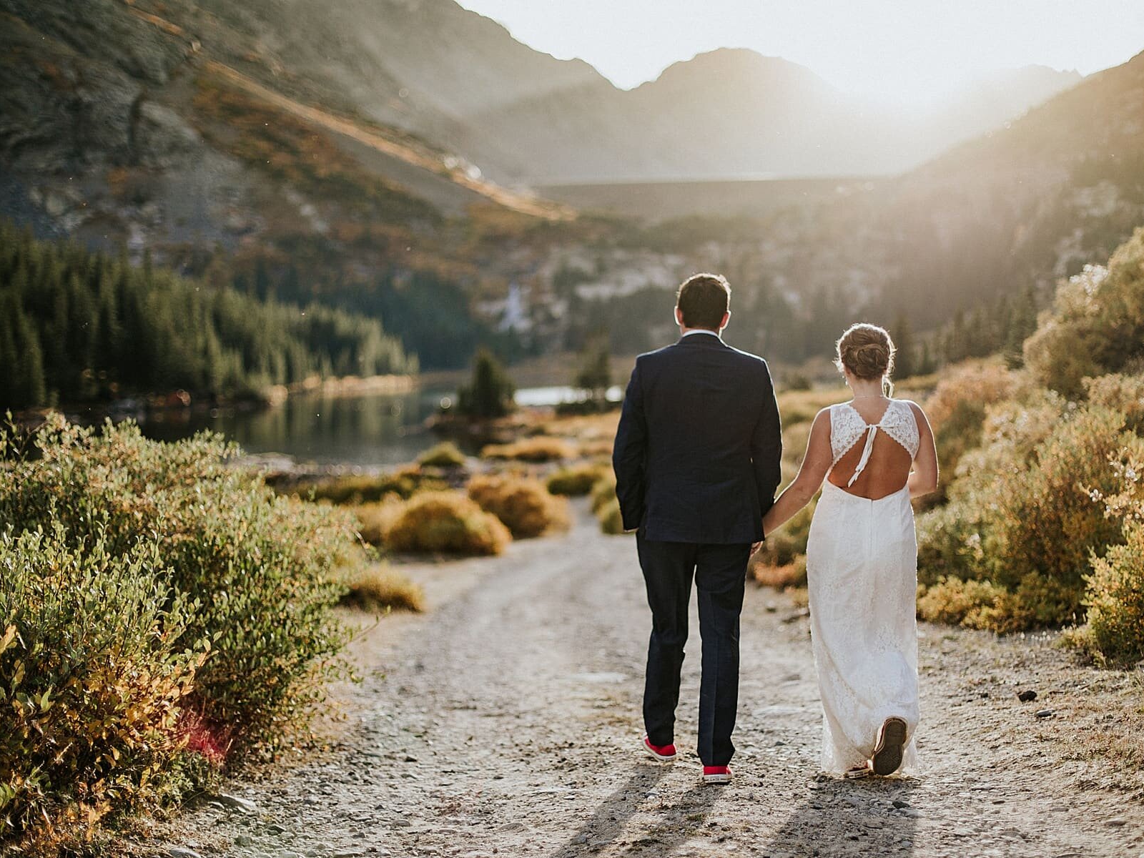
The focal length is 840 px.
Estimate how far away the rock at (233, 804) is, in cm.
468.4
